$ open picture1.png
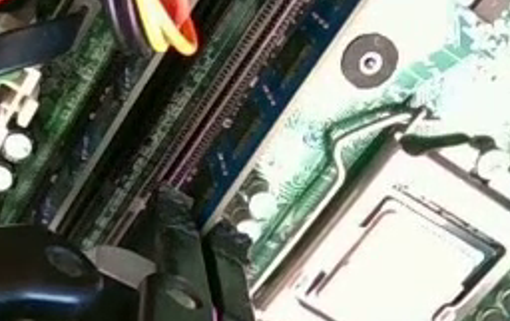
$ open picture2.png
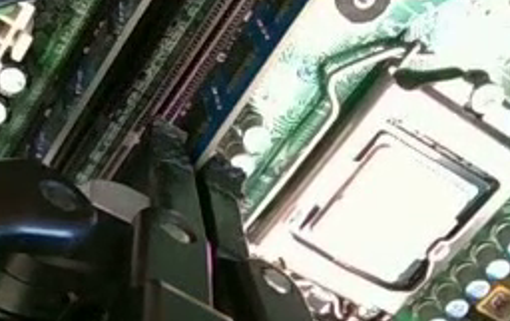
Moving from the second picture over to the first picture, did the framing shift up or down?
up

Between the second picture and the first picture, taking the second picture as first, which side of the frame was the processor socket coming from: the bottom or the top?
the top

